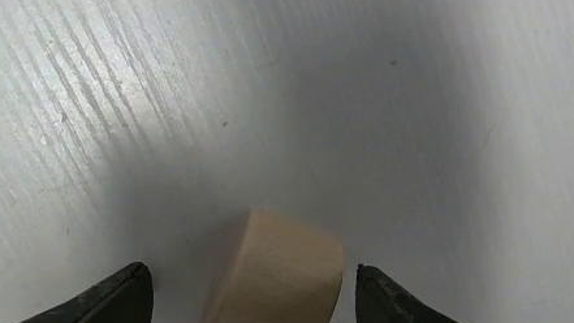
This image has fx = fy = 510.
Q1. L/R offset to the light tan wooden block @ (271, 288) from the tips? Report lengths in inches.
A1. right 0.2 inches

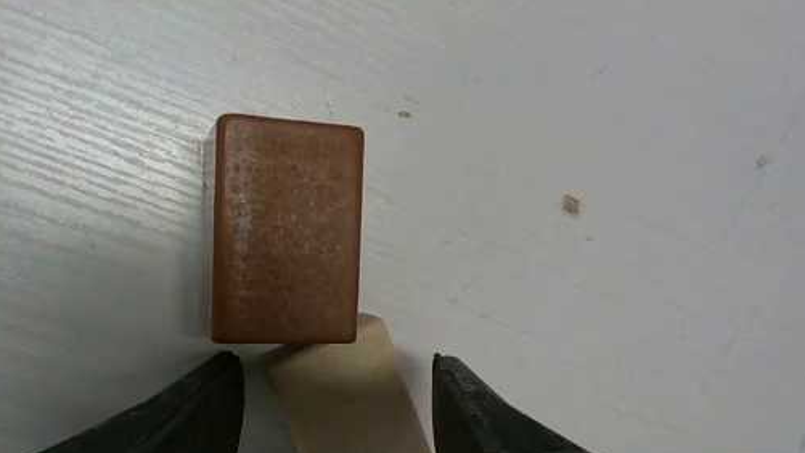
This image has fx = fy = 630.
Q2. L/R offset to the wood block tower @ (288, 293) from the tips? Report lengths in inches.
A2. left 0.3 inches

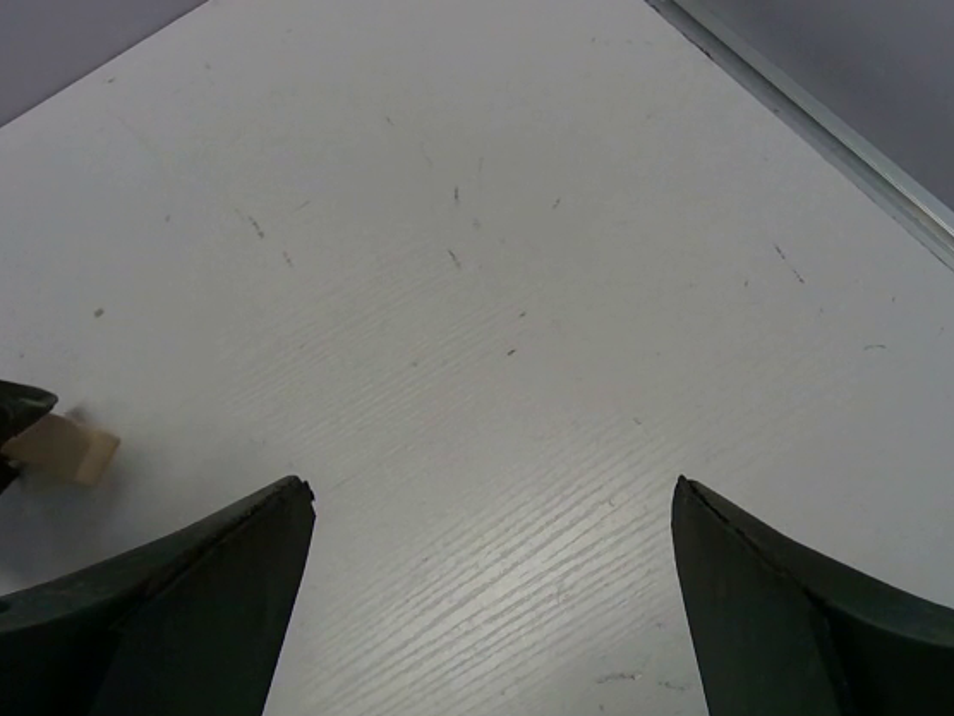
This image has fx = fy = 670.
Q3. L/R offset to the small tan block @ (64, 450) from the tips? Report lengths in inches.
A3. left 9.5 inches

